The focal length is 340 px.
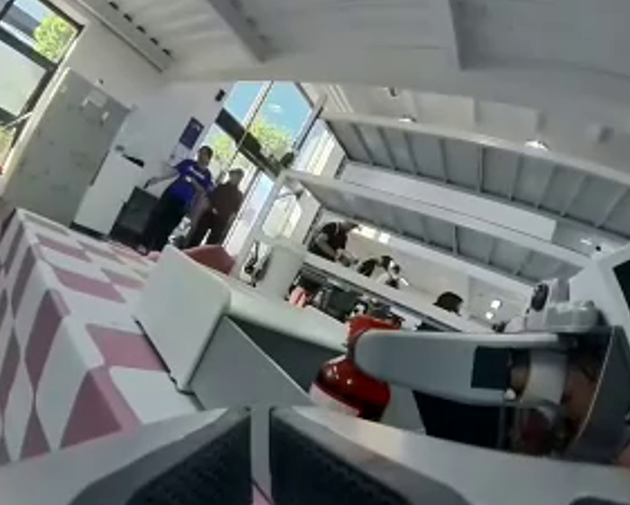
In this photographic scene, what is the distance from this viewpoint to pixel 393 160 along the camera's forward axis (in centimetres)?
226.7

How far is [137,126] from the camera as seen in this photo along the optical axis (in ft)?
13.048

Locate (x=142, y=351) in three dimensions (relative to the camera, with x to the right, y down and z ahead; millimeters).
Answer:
(-139, 82, 248)

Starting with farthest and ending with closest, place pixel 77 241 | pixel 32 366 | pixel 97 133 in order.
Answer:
1. pixel 97 133
2. pixel 77 241
3. pixel 32 366

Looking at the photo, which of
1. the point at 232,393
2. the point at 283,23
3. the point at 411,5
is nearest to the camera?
the point at 232,393

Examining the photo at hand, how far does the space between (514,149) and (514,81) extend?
1021 mm

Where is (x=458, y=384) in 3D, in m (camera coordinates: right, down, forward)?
(0.068, 0.061, 0.151)

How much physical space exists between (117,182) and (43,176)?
0.943m

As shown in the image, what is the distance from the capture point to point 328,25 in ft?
8.475

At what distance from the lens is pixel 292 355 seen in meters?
0.299

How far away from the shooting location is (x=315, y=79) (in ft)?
9.825

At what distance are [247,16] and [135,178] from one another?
2449 millimetres

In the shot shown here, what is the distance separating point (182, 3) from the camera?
9.298 feet

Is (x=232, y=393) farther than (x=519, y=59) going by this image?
No

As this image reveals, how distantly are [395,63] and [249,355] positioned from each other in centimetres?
291.4

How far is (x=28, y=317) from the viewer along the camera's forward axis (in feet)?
0.873

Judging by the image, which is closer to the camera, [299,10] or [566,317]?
[566,317]

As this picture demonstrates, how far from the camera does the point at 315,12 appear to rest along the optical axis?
2478 mm

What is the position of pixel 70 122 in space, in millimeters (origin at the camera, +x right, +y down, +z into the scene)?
(-2678, -1476, 3021)

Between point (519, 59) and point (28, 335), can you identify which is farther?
point (519, 59)

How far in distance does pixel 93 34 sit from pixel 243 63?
1961 millimetres

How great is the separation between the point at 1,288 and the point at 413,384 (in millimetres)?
533

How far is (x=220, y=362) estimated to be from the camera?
21.5 centimetres
